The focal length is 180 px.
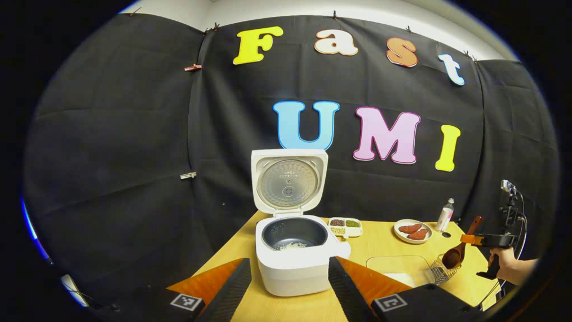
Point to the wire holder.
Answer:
(440, 270)

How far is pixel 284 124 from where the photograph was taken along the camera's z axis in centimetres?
90.5

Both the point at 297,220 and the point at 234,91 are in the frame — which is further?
the point at 234,91

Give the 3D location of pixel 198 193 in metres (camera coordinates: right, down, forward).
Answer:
(-0.527, 0.210, 0.968)

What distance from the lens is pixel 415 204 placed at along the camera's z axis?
0.787 m

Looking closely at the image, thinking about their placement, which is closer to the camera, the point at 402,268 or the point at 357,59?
the point at 402,268

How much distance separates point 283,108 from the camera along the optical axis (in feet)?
2.920

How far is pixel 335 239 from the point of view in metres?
0.463

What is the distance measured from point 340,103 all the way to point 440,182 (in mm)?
760

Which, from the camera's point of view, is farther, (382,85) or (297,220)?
(382,85)

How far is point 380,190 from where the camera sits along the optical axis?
2.757 feet

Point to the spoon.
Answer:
(455, 254)

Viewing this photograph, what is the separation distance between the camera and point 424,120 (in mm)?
721

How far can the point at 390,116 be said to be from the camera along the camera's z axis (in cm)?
77.9

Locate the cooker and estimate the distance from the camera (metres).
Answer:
(296,254), 0.368 metres

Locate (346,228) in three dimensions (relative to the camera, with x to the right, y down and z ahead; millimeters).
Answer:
(285, 351, 746)

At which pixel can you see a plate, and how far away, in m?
(412, 230), 0.643 m

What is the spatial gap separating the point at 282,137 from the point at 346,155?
34.2 centimetres

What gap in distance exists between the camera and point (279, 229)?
1.932 feet

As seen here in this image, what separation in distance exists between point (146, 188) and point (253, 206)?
2.030ft

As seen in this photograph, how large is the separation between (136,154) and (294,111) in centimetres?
80.4
